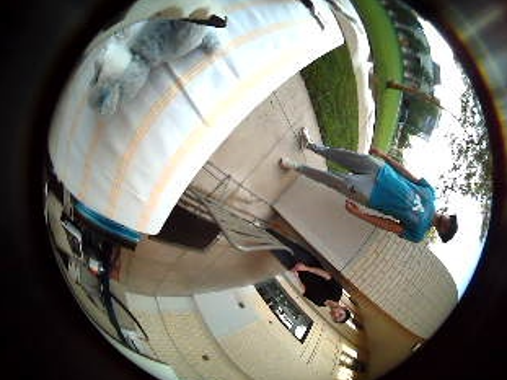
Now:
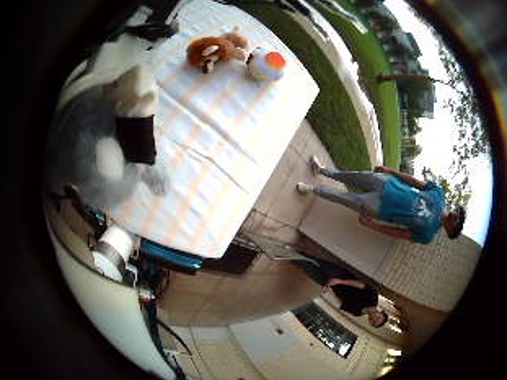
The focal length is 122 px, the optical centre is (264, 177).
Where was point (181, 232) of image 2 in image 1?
[96, 182]
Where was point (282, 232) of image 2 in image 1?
[255, 206]
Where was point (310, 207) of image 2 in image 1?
[290, 185]
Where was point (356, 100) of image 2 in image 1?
[361, 93]
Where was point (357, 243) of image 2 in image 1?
[331, 233]
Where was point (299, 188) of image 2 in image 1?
[282, 162]
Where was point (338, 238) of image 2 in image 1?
[312, 223]
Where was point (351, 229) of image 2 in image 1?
[327, 216]
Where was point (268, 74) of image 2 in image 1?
out of view
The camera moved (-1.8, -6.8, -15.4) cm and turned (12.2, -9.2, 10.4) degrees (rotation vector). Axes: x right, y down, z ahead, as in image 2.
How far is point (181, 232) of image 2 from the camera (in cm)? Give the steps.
Same point in image 1: (96, 182)
Lens distortion: too large to triangulate
Depth ≈ 25.1 cm
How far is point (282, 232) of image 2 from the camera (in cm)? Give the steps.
Same point in image 1: (255, 206)
Lens distortion: small
Without the rotation = (255, 206) rotated by (-12.2, 9.2, -10.4) degrees = (283, 235)
Parallax in y = 235 - 232 = 3 px, too small to triangulate
Depth ≈ 157.0 cm
